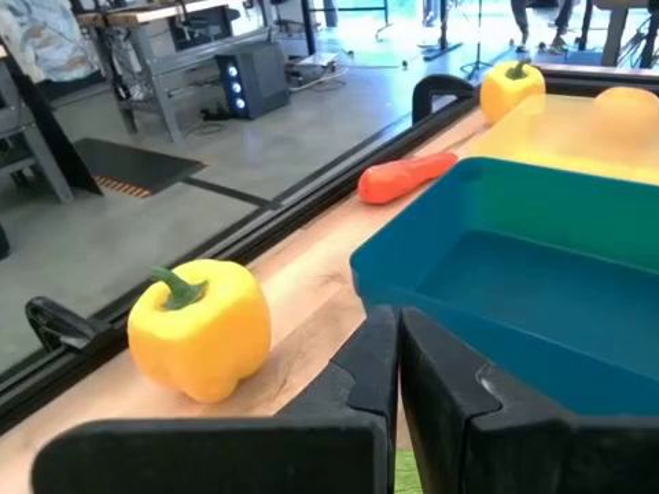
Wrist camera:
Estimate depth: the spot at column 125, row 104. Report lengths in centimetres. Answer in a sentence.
From the lens, the spot at column 125, row 104 is about 366.0 centimetres away.
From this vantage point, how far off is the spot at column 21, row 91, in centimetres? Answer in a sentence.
The spot at column 21, row 91 is at a depth of 259.0 centimetres.
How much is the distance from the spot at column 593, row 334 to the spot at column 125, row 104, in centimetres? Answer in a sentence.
Measured in 3D, the distance from the spot at column 593, row 334 to the spot at column 125, row 104 is 401.5 centimetres.
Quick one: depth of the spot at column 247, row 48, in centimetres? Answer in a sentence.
From the viewpoint of this photo, the spot at column 247, row 48 is 348.5 centimetres away.
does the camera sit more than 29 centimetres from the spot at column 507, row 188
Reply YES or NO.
YES.
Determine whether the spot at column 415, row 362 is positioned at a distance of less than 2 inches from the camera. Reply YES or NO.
NO.
